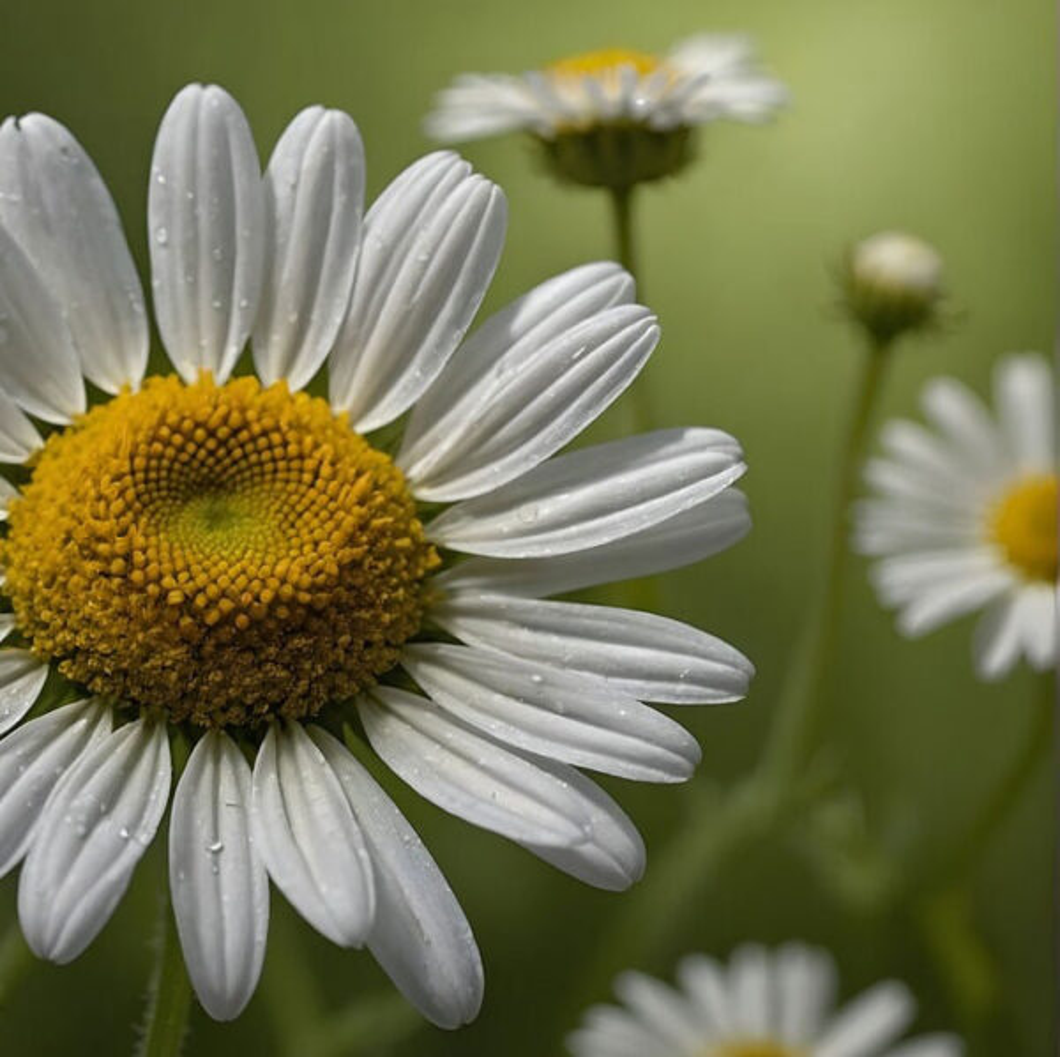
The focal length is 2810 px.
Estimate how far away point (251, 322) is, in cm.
17.9
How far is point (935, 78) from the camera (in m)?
0.275
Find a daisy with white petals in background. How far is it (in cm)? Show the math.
Pixel: (615, 119)
Edge pixels: (431, 136), (785, 101)
Span in pixels = sqrt((785 - 431)**2 + (136 - 101)**2) = 356 px
Real span ~ 2.7 cm
Distance from the camera = focal length * real span / span in pixels = 2810 * 2.7 / 356 = 21.3 cm
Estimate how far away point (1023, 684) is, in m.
0.275
